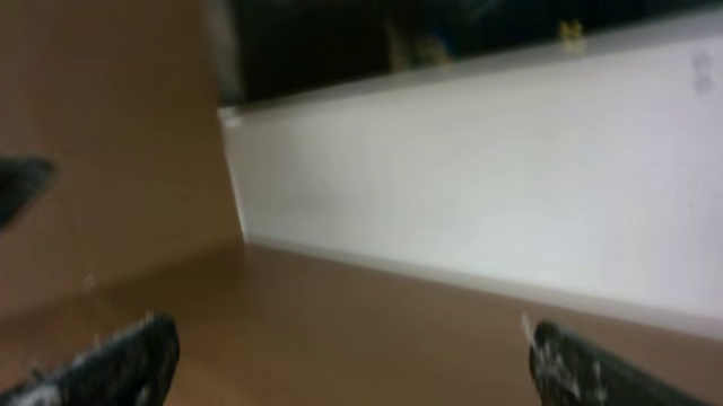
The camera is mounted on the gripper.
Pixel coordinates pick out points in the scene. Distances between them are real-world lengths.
Between pixel <215, 364> and pixel <214, 197>, what's the distance? Reply in plain English.
=> Close to 61.0 centimeters.
Give me the depth of pixel <476, 191>. Reply in plain English.
=> Approximately 66.2 centimeters.
What's the distance between pixel <227, 184> and pixel <251, 68>? Reply in plain English.
=> roughly 34.4 centimeters
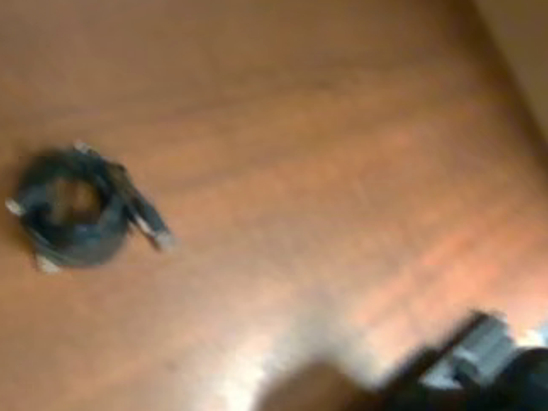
Between pixel <311, 179> and pixel <443, 41>, what's the distance? Reply in plain English.
=> Close to 39.2 centimeters.
Give me the depth of pixel <443, 41>. Reply in plain English.
=> Approximately 86.3 centimeters.
What's the distance between pixel <547, 56> and pixel <90, 398>? Reply in plain English.
=> roughly 84.3 centimeters
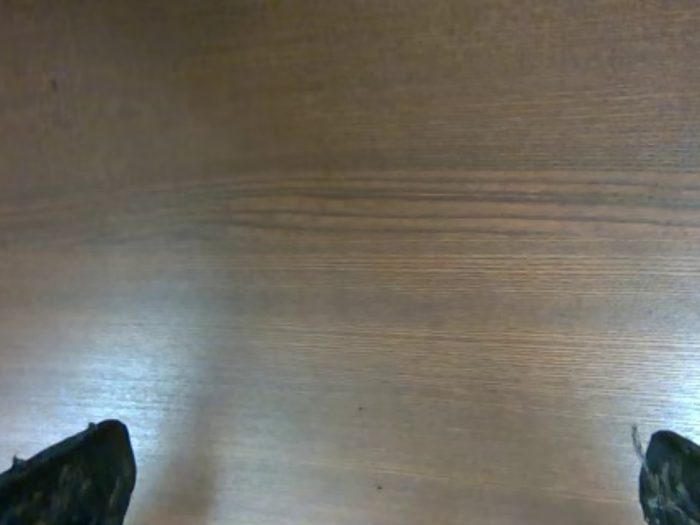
Between pixel <327, 380> and pixel <274, 44>, what's the distance? Reply in plain English.
=> Close to 21.7 centimeters.
Give me the depth of pixel <627, 318>. Reply in plain English.
=> Approximately 29.1 centimeters.
What's the distance between pixel <627, 318> and pixel <255, 198>? Reply in plain English.
=> roughly 23.7 centimeters
